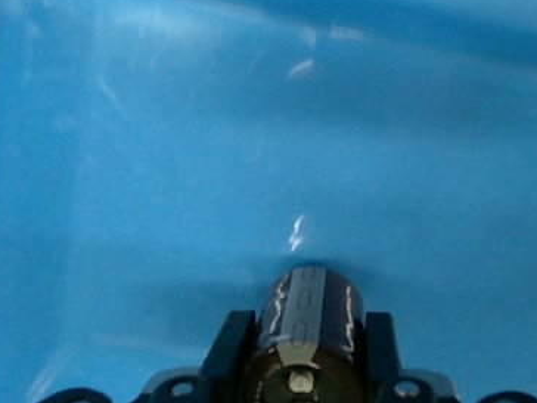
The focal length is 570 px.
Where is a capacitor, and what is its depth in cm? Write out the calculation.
Position in the image: (304, 380)
Edge pixels: (251, 358), (359, 358)
Size in pixels = 359 - 251 = 108 px
True size: about 2.5 cm
Depth = focal length * true size / size in pixels = 570 * 2.5 / 108 = 13.2 cm
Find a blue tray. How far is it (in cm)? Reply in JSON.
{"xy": [154, 96], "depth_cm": 16.3}
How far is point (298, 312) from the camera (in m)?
0.145
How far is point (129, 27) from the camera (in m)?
0.158
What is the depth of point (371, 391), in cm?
12.6
